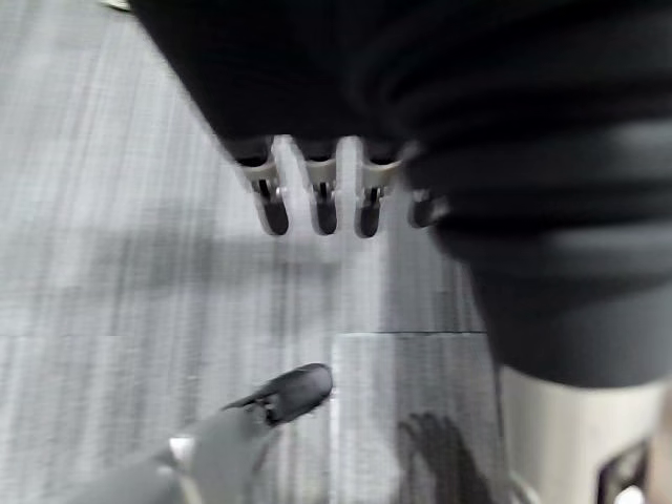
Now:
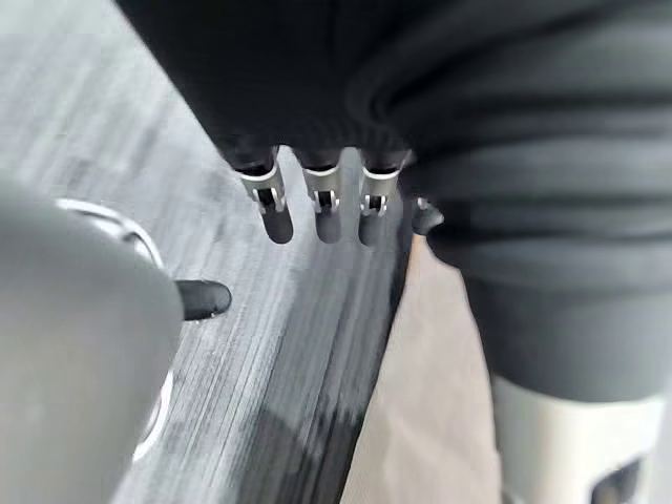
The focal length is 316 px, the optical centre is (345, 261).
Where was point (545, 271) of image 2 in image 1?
moved
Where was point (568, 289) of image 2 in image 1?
moved
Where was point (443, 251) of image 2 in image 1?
on the gripper
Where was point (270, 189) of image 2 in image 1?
on the gripper
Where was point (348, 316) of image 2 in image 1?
hidden
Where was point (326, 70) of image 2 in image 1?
on the gripper
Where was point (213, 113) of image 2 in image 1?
on the gripper
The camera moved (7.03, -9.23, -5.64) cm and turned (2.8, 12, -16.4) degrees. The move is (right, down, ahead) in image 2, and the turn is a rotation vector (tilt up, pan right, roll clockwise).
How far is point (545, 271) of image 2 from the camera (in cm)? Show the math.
Match in image 1: it moved, so can't triangulate
Depth ~ 5.4 cm
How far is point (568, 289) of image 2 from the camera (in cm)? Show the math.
Match in image 1: it moved, so can't triangulate
Depth ~ 5.3 cm
